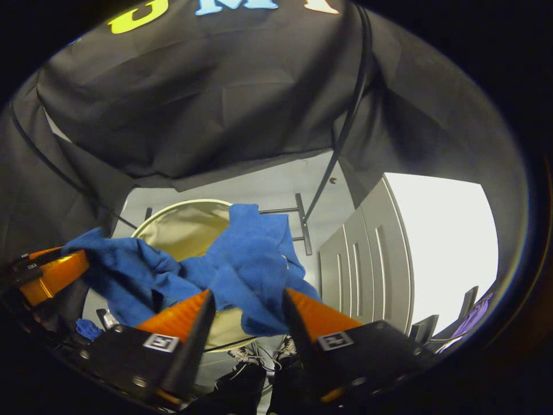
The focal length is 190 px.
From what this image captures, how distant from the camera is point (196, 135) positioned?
2.716 feet

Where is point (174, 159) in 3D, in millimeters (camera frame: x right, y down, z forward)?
(-562, -316, 899)

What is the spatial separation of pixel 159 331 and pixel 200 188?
105.3cm

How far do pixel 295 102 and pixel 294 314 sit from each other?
1001 millimetres

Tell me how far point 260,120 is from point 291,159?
1.237 feet

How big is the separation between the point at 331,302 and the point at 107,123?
4.302 ft

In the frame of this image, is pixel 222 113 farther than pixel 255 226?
Yes

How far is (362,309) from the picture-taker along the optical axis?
32.7cm

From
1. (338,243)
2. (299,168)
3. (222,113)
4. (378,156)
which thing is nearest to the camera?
(338,243)

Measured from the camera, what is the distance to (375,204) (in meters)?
0.344

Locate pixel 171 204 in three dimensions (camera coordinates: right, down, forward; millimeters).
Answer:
(-607, -24, 952)

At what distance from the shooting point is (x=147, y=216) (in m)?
0.885

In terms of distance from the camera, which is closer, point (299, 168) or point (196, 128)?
point (196, 128)

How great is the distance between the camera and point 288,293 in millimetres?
139

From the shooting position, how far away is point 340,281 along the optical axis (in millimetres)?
498

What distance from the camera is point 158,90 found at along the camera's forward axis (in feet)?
1.760

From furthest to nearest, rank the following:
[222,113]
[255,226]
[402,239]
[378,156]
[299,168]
1. [299,168]
2. [378,156]
3. [222,113]
4. [255,226]
5. [402,239]

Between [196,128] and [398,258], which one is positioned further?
[196,128]

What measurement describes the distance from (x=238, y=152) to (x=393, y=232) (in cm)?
92.7

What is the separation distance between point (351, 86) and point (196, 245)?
1.198 metres

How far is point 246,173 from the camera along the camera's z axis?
1.086 metres

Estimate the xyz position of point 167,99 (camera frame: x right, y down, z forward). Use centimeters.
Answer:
(-47.0, -57.4, 59.7)

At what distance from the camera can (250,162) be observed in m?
1.086
